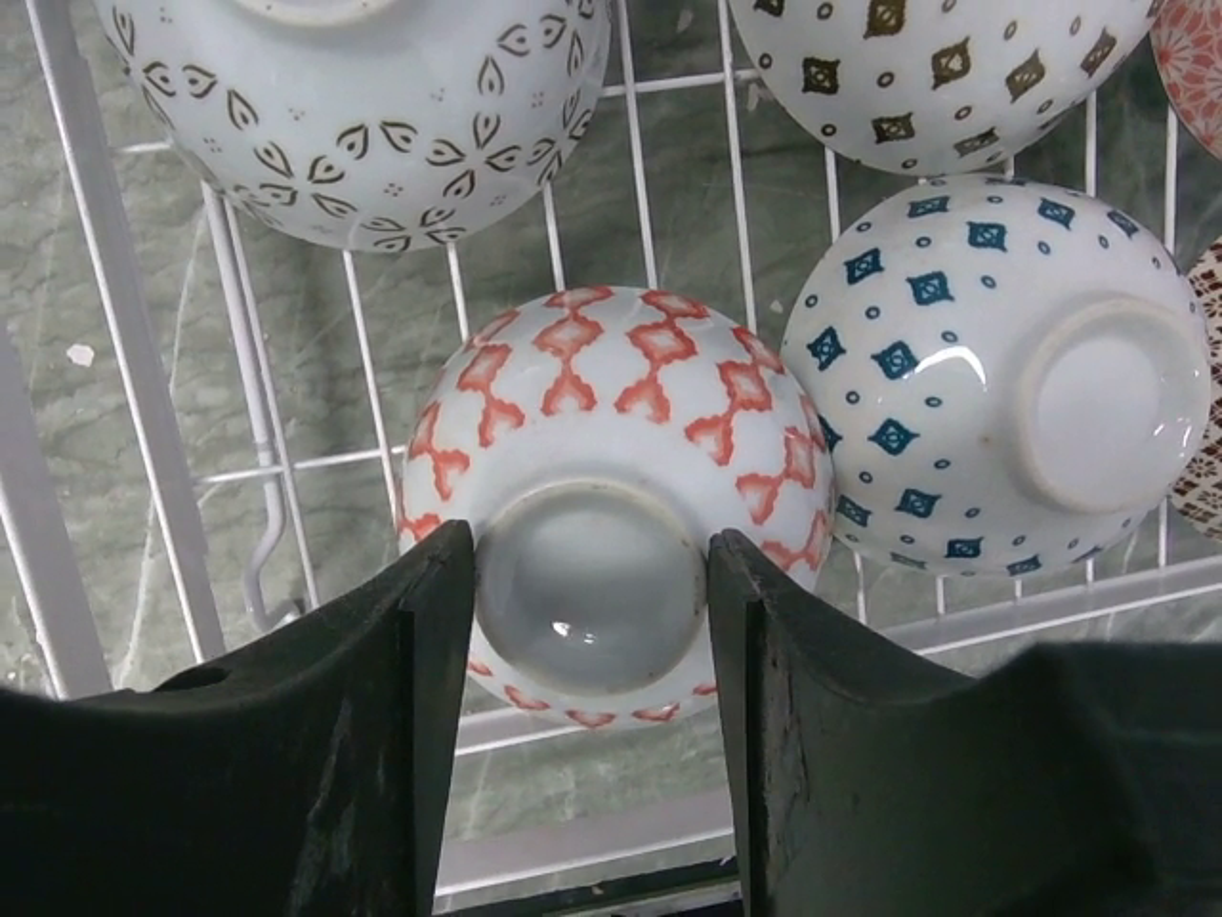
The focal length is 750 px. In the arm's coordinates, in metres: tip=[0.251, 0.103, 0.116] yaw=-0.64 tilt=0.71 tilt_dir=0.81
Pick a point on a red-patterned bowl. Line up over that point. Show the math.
Red-patterned bowl: pixel (611, 411)
Spot straight below the gripper: (609, 538)
Offset right in the picture ≈ 0.001 m
Offset up in the picture ≈ 0.023 m
Picture right, in the arm's axes = (cos(yaw), sin(yaw)) = (cos(-0.64), sin(-0.64)) = (0.802, -0.597)
Picture up, in the arm's axes = (-sin(yaw), cos(yaw)) = (0.597, 0.802)
Move = offset right * picture right + offset up * picture up = 0.001 * (0.802, -0.597) + 0.023 * (0.597, 0.802) = (0.015, 0.018) m
New position = tip + move = (0.251, 0.103) + (0.015, 0.018) = (0.266, 0.121) m
Distance to move = sqrt(0.015^2 + 0.018^2) = 0.023 m
Lined up already (within 0.02 m)? 0.023 >= 0.02, so no
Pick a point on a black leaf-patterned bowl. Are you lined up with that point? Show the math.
Black leaf-patterned bowl: pixel (363, 115)
Spot straight below the gripper: (609, 538)
Offset right in the picture ≈ -0.047 m
Offset up in the picture ≈ 0.082 m
Picture right, in the arm's axes = (cos(yaw), sin(yaw)) = (cos(-0.64), sin(-0.64)) = (0.802, -0.597)
Picture up, in the arm's axes = (-sin(yaw), cos(yaw)) = (0.597, 0.802)
Move = offset right * picture right + offset up * picture up = -0.047 * (0.802, -0.597) + 0.082 * (0.597, 0.802) = (0.011, 0.094) m
New position = tip + move = (0.251, 0.103) + (0.011, 0.094) = (0.262, 0.197) m
Distance to move = sqrt(0.011^2 + 0.094^2) = 0.095 m
Lined up (within 0.02 m)? 0.095 >= 0.02, so no
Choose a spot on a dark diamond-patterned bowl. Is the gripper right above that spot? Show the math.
Dark diamond-patterned bowl: pixel (936, 67)
Spot straight below the gripper: (609, 538)
Offset right in the picture ≈ 0.077 m
Offset up in the picture ≈ 0.100 m
Picture right, in the arm's axes = (cos(yaw), sin(yaw)) = (cos(-0.64), sin(-0.64)) = (0.802, -0.597)
Picture up, in the arm's axes = (-sin(yaw), cos(yaw)) = (0.597, 0.802)
Move = offset right * picture right + offset up * picture up = 0.077 * (0.802, -0.597) + 0.100 * (0.597, 0.802) = (0.121, 0.034) m
New position = tip + move = (0.251, 0.103) + (0.121, 0.034) = (0.372, 0.137) m
Distance to move = sqrt(0.121^2 + 0.034^2) = 0.126 m
Lined up (within 0.02 m)? 0.126 >= 0.02, so no
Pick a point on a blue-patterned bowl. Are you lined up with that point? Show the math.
Blue-patterned bowl: pixel (955, 363)
Spot straight below the gripper: (609, 538)
Offset right in the picture ≈ 0.081 m
Offset up in the picture ≈ 0.033 m
Picture right, in the arm's axes = (cos(yaw), sin(yaw)) = (cos(-0.64), sin(-0.64)) = (0.802, -0.597)
Picture up, in the arm's axes = (-sin(yaw), cos(yaw)) = (0.597, 0.802)
Move = offset right * picture right + offset up * picture up = 0.081 * (0.802, -0.597) + 0.033 * (0.597, 0.802) = (0.085, -0.022) m
New position = tip + move = (0.251, 0.103) + (0.085, -0.022) = (0.336, 0.081) m
Distance to move = sqrt(0.085^2 + (-0.022)^2) = 0.088 m
Lined up (within 0.02 m)? 0.088 >= 0.02, so no
